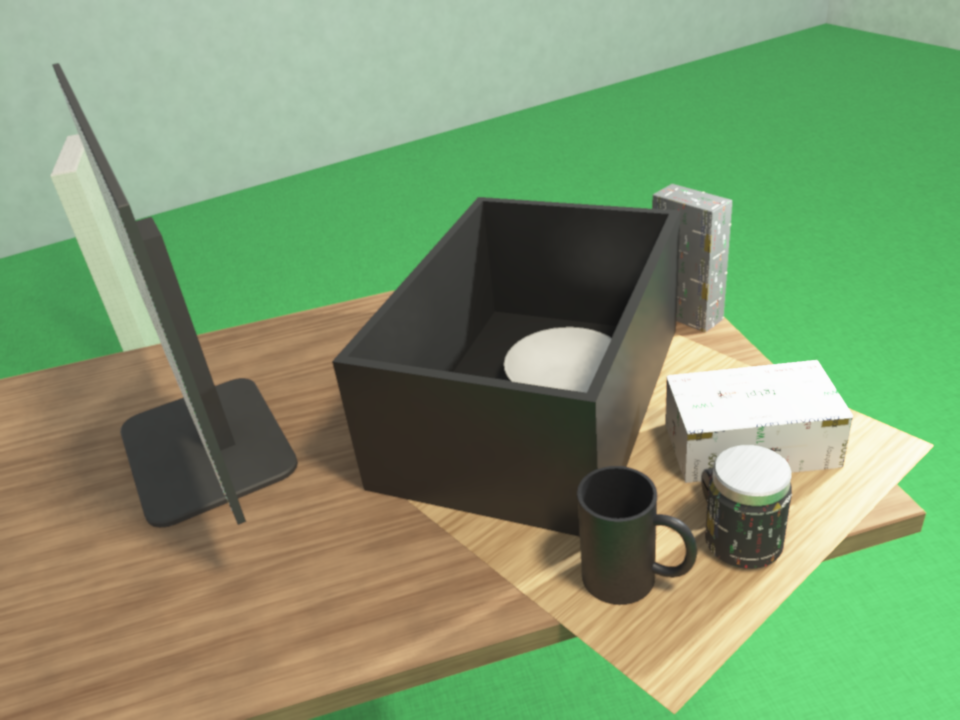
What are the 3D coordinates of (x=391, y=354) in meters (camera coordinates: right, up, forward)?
(-0.094, 0.006, 0.892)

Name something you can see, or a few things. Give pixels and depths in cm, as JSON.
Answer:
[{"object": "box", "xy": [699, 253], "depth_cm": 102.3}, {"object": "bowl", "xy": [557, 358], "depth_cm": 104.6}]

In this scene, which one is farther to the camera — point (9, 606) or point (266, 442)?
point (266, 442)

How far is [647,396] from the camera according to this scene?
94.9 cm

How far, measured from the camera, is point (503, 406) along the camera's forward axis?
75.2 centimetres

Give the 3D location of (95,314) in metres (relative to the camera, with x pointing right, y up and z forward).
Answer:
(-1.282, 0.152, 2.786)

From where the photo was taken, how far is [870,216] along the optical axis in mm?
2793

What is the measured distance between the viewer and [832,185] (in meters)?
3.015

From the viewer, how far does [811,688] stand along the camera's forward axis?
142.6 centimetres

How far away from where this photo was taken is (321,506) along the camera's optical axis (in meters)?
0.886

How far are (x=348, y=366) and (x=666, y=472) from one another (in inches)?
13.69

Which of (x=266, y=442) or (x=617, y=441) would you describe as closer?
(x=617, y=441)

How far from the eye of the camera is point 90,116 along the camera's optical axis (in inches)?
124.46

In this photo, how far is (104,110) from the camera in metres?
3.175

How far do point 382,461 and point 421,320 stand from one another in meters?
0.178

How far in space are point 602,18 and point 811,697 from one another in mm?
3429

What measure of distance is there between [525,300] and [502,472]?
386 mm

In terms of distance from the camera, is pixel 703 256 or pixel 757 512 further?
pixel 703 256
